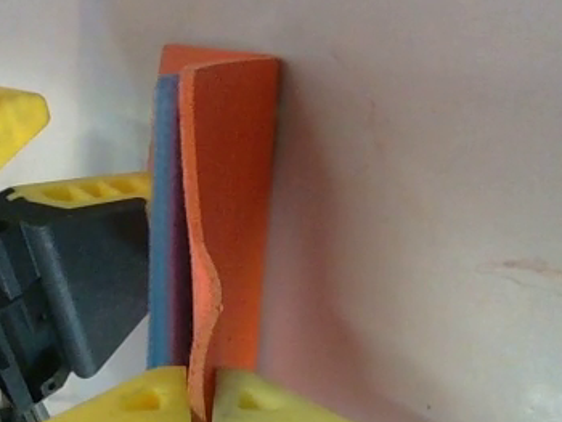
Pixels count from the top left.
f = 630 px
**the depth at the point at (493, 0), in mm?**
116

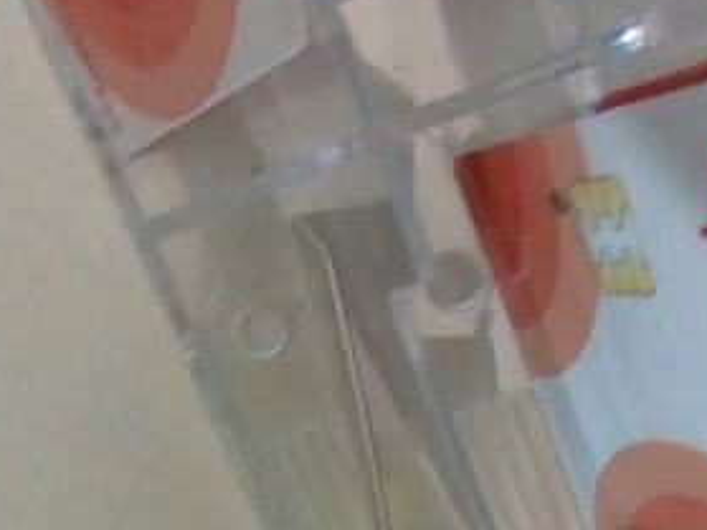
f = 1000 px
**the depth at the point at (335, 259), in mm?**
134

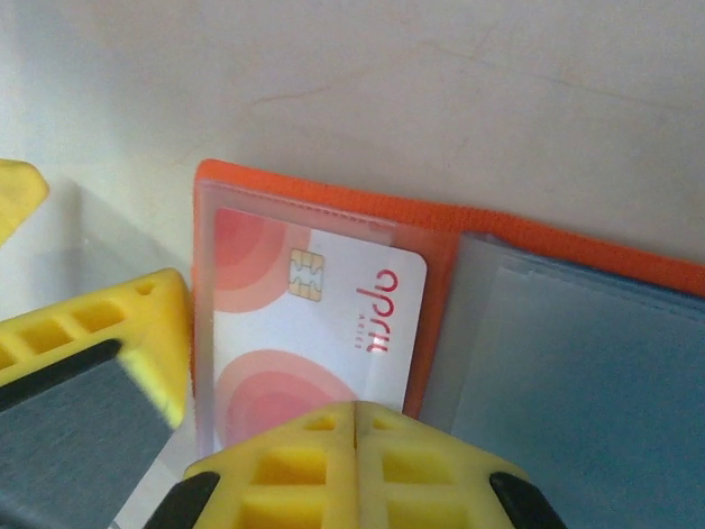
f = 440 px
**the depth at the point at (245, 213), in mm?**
105

